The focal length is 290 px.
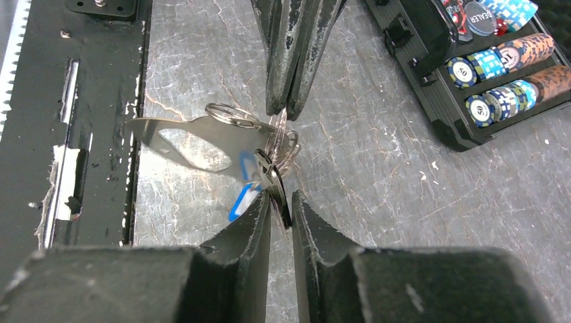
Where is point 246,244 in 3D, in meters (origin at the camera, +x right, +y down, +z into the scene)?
(-0.010, 0.023, 0.080)

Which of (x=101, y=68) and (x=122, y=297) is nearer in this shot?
(x=122, y=297)

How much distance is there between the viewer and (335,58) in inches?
15.07

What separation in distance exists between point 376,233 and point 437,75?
197 millimetres

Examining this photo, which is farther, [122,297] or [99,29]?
[99,29]

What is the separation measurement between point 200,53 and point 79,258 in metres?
0.35

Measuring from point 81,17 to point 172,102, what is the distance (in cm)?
14.0

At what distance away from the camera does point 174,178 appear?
11.76 inches

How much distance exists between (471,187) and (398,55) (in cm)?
19.5

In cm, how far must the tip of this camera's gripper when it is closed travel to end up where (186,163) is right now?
18.6

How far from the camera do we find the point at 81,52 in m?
0.31

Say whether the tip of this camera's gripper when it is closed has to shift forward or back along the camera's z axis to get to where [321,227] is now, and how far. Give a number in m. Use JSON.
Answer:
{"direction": "back", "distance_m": 0.054}

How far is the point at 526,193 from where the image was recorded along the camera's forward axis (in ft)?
1.28

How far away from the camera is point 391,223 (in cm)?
33.6

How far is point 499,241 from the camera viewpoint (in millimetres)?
360

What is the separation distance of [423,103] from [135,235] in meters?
0.36

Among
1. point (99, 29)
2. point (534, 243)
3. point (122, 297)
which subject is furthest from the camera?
point (534, 243)

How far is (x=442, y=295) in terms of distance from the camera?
30 mm

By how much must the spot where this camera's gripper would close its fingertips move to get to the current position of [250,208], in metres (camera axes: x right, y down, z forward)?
(-0.012, 0.002, -0.033)

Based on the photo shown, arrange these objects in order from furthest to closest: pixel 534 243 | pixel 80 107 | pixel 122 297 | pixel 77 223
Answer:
pixel 534 243 → pixel 80 107 → pixel 77 223 → pixel 122 297

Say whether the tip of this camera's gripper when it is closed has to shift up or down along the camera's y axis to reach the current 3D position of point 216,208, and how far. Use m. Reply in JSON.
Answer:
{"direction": "down", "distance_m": 0.030}

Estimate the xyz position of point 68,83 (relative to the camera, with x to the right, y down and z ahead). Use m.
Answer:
(-0.223, -0.081, 0.298)

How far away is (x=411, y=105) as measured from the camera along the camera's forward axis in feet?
1.27

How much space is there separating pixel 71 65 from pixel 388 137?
0.37 m

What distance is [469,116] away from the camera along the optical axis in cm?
33.1

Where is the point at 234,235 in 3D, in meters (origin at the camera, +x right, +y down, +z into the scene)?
(-0.015, 0.022, 0.088)

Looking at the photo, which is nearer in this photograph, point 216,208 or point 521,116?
point 216,208
